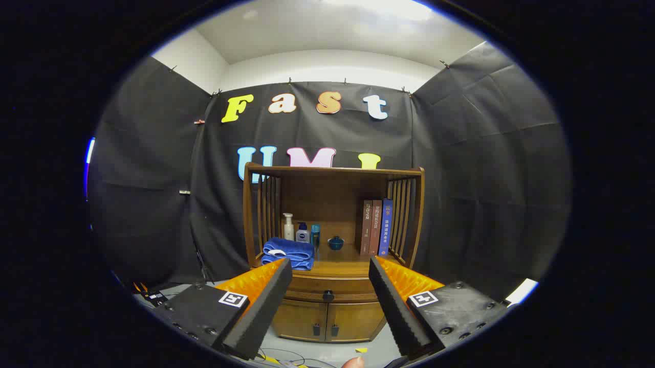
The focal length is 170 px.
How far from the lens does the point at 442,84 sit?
0.85 metres

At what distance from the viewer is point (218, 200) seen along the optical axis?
3.669 feet

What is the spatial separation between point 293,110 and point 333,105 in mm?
350

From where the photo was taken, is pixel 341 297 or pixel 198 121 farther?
pixel 198 121

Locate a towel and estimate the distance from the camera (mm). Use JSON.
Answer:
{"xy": [288, 252], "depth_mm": 542}

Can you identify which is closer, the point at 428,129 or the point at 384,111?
the point at 428,129

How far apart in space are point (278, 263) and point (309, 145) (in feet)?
3.94

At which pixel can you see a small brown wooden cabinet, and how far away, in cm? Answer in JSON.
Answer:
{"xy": [330, 306], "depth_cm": 45.0}

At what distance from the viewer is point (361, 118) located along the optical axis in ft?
4.18

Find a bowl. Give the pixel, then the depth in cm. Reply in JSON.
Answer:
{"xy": [335, 242], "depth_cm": 71.4}

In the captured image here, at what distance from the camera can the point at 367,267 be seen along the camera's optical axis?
0.54 meters

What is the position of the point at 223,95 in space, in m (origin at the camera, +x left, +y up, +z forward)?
(1.124, 1.148, 1.198)

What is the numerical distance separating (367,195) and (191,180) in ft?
4.46

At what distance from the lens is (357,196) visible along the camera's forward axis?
2.709 ft

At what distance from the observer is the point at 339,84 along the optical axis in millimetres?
1315

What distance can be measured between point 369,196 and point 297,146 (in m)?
0.73

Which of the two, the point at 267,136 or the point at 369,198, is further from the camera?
the point at 267,136

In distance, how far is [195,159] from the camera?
1050mm

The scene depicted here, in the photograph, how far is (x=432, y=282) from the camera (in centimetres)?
8.2

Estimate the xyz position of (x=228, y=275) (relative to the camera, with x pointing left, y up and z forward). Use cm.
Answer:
(90.9, -86.3, 110.1)
